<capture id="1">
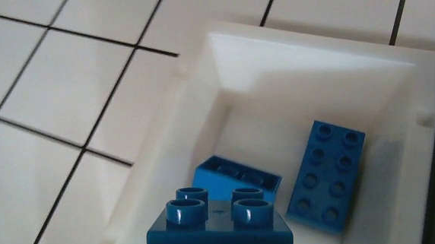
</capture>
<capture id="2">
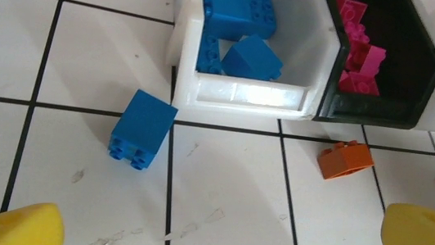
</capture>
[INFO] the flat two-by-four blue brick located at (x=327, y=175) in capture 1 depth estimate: 18cm
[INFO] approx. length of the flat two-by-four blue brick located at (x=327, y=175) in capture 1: 6cm
